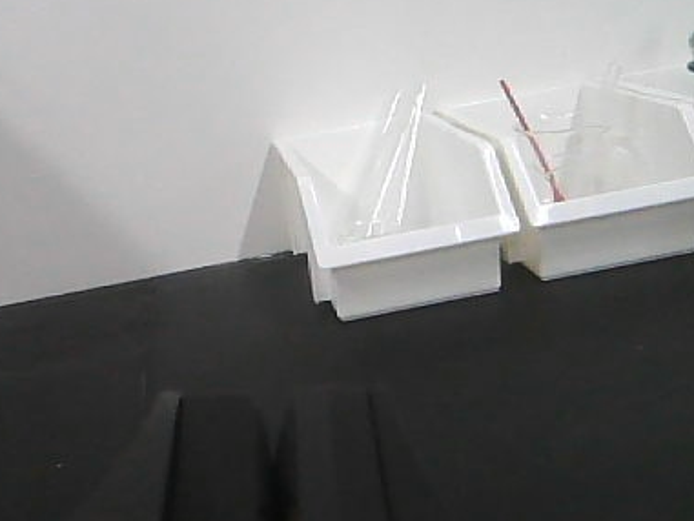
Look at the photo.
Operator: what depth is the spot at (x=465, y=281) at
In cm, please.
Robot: 70.9 centimeters.
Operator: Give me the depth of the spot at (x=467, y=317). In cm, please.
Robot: About 67.6 centimeters.
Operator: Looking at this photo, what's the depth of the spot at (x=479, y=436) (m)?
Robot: That's 0.519 meters.
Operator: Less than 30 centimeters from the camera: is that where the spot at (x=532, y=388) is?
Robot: No.
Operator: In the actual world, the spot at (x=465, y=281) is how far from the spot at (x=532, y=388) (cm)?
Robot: Around 16.0 centimeters, point to point.
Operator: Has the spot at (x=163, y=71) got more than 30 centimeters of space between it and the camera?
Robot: Yes.
